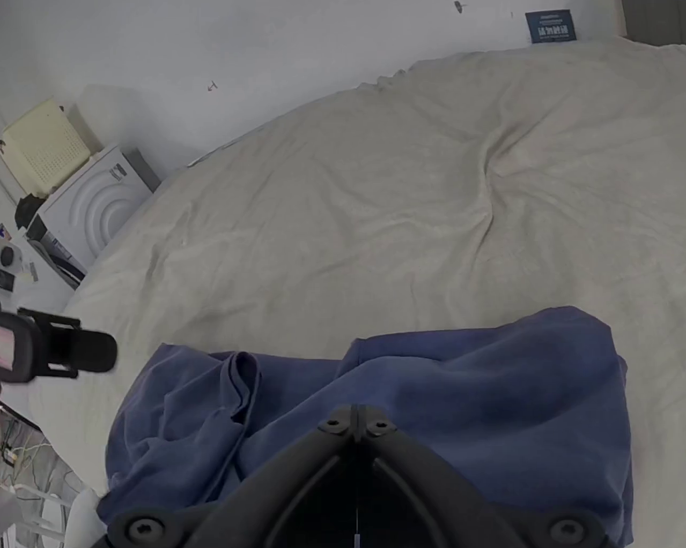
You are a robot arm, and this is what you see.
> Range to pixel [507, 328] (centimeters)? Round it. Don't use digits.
Seventeen centimetres.
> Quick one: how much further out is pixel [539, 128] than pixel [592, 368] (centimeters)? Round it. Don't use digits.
Seventeen centimetres.
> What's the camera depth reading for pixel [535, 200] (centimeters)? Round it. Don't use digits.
Twenty-four centimetres.
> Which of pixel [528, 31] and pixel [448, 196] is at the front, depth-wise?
Pixel [448, 196].
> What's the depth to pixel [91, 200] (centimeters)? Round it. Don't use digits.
One hundred three centimetres.
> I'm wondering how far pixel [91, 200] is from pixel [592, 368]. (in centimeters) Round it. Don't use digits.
One hundred fifty-nine centimetres.
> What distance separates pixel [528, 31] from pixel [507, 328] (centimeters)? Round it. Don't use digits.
One hundred ten centimetres.
